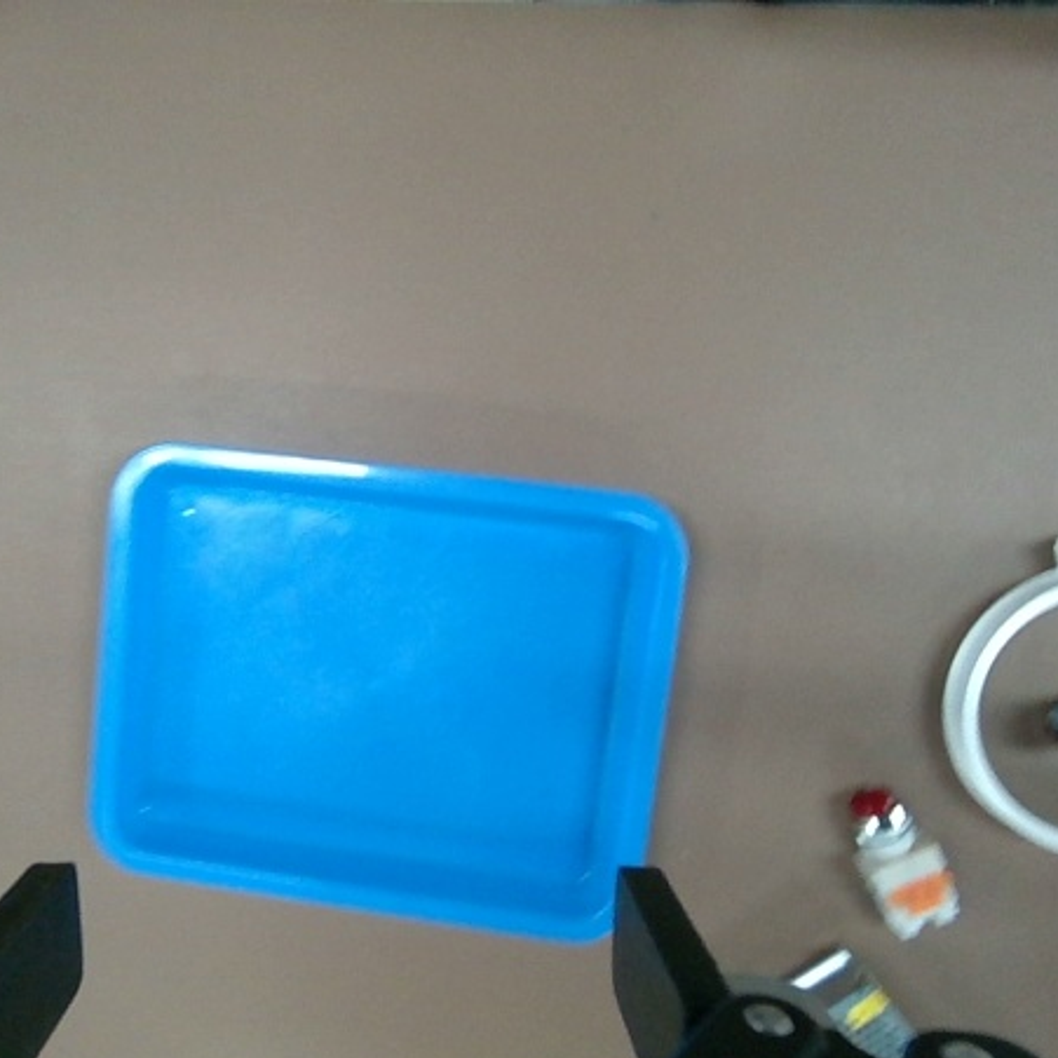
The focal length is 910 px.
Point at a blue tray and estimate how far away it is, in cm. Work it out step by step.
Location: (383, 681)
Edges: (102, 659), (661, 725)
Size in the image = sqrt((661 - 102)**2 + (725 - 659)**2) = 563 px
Real size ~ 33.3 cm
Depth = focal length * real size / size in the image = 910 * 33.3 / 563 = 53.8 cm
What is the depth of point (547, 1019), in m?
0.572
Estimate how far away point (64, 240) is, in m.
0.553
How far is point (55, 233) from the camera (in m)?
0.553
